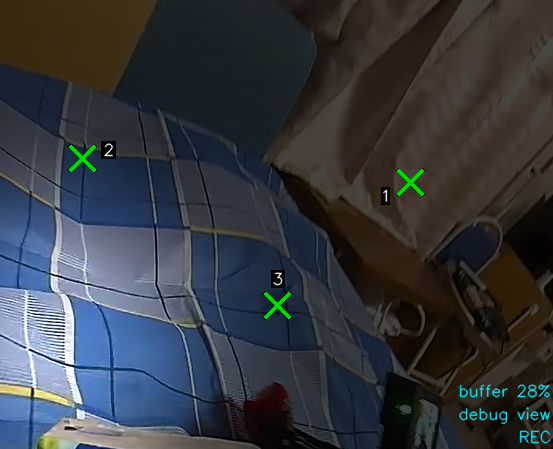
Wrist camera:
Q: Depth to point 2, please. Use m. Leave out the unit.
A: 0.666
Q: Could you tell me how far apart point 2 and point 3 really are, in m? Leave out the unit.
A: 0.345
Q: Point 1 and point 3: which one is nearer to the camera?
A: point 3
